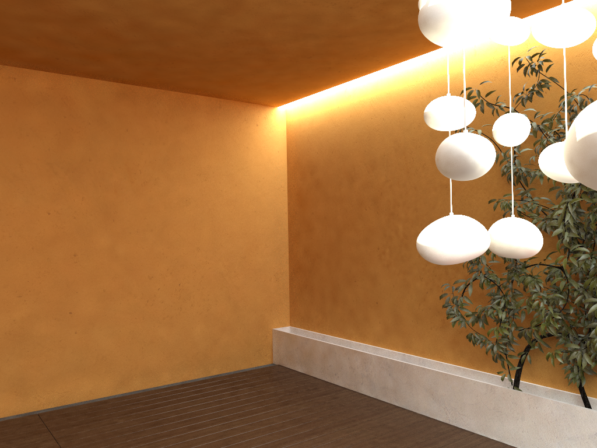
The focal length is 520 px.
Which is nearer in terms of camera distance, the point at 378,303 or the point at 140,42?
the point at 140,42

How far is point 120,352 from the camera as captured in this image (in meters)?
4.97

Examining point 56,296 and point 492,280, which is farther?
point 56,296

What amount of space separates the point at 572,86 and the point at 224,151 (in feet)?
11.3

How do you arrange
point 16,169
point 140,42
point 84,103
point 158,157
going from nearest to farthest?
point 140,42, point 16,169, point 84,103, point 158,157

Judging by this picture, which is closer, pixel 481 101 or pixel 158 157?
pixel 481 101

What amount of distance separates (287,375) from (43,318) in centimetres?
243

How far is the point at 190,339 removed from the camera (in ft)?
17.7

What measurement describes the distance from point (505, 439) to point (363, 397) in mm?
1367

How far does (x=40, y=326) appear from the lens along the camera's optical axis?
4563 millimetres

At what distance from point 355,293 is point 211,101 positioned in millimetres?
2571

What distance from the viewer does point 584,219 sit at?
10.2 feet

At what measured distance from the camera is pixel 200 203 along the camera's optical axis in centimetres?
551

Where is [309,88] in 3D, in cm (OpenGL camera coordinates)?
(11, 140, -535)

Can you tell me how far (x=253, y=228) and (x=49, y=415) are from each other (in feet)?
8.86

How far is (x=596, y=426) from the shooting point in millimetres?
3153

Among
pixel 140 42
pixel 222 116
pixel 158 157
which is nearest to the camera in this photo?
pixel 140 42

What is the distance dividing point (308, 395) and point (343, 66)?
3.02 metres

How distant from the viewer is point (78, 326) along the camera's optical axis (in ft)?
15.6

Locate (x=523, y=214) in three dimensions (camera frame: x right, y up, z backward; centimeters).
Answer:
(149, 6, -343)

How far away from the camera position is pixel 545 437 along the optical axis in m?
3.40

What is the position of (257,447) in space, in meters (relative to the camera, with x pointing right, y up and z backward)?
(-0.29, -1.58, -3.64)

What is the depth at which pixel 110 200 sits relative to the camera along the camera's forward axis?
195 inches
